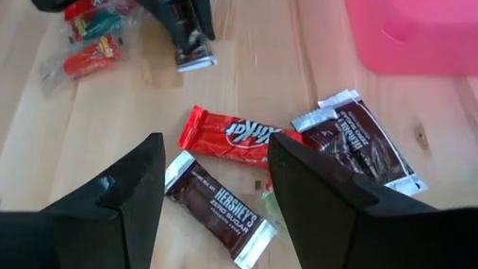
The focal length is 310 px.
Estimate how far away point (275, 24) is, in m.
0.27
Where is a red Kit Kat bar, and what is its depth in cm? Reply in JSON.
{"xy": [221, 136], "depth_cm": 21.1}
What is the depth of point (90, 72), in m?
0.26
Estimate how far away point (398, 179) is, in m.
0.19
